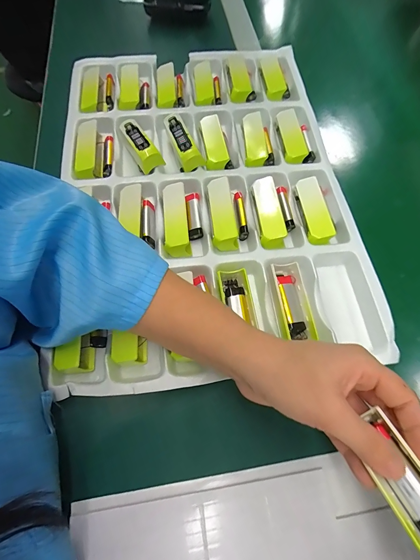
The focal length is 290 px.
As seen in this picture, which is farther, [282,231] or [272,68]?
[272,68]

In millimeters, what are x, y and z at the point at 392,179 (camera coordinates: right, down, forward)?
(467, -257, 744)

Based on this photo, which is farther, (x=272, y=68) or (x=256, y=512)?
(x=272, y=68)

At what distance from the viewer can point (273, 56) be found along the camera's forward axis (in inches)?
16.42

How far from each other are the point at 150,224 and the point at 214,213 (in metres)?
0.071

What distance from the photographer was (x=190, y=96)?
397 mm

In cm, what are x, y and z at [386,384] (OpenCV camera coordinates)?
(11.2, 6.7, 18.5)

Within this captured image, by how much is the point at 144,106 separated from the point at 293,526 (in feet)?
1.542

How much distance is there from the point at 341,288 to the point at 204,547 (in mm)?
250

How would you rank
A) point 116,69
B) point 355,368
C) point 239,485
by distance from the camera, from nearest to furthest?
1. point 355,368
2. point 239,485
3. point 116,69

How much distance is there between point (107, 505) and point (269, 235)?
0.267 meters

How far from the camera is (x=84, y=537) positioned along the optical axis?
0.212 meters

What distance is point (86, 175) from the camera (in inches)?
13.14

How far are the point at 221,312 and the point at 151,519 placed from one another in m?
0.164

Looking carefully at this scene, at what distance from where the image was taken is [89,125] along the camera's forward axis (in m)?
0.362

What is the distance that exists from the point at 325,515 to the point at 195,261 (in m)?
0.231

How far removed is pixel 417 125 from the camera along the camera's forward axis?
67.7 cm

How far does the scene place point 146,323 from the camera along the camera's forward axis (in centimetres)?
21.0

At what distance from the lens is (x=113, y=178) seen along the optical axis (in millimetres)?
328

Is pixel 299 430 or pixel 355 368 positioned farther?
pixel 299 430

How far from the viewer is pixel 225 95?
392 millimetres

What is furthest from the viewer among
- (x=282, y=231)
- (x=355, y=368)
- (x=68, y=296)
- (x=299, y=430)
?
(x=282, y=231)

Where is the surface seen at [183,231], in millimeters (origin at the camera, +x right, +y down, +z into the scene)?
(-27, -49, 292)
